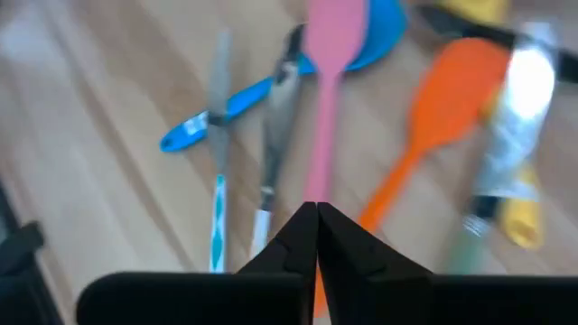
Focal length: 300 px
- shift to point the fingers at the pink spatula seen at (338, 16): right by 2.1 centimetres, up by 7.8 centimetres
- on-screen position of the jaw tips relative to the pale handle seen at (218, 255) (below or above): above
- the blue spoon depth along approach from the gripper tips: 11.6 centimetres
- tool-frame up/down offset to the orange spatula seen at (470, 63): up by 5.0 centimetres
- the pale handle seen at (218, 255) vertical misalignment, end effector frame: down by 8.2 centimetres
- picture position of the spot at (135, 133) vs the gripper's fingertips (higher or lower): higher
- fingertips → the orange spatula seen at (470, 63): 14.2 centimetres
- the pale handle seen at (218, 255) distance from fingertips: 13.0 centimetres
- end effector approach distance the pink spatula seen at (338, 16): 11.8 centimetres
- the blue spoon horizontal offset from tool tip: right by 5.4 centimetres
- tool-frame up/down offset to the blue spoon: up by 7.5 centimetres
